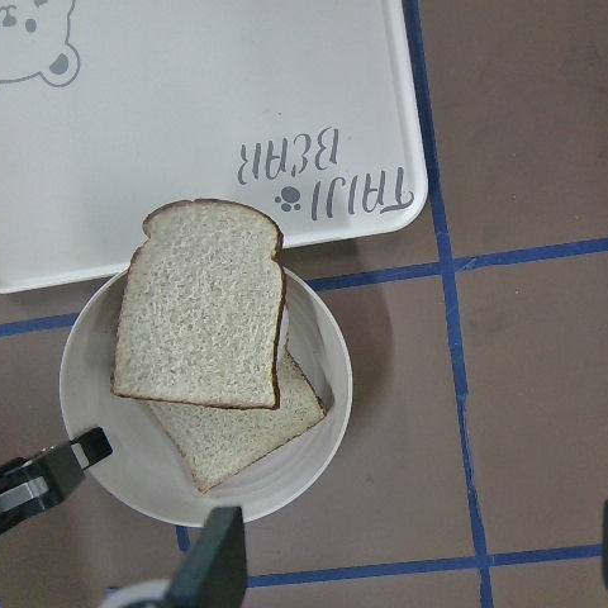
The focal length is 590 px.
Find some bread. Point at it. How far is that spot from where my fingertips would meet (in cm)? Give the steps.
Where the fingertips would meet: at (419, 516), depth ≈ 16.0 cm
Bread: at (203, 298), depth ≈ 37.9 cm
Ahead = object depth − fingertip depth = 37.9 − 16.0 = 21.9 cm
Right of the fingertips ≈ -12.3 cm
Down from the fingertips ≈ -6.1 cm
Straight-line distance = √(ahead² + right² + down²) = √(21.9² + (-12.3)² + (-6.1)²) = 25.8 cm
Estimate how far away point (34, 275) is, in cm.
48.3
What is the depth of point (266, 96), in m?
0.454
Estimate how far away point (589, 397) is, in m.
0.456
